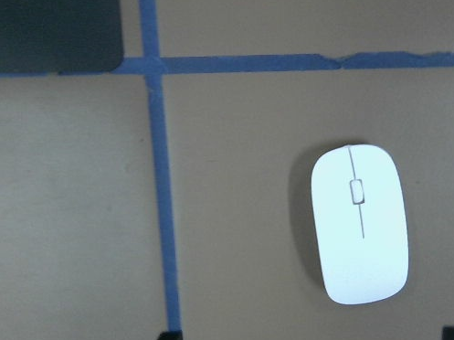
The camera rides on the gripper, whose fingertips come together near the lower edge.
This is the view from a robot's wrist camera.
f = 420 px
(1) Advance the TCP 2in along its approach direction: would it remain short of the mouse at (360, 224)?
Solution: Yes.
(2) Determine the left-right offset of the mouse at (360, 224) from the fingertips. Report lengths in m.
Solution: 0.042m right.
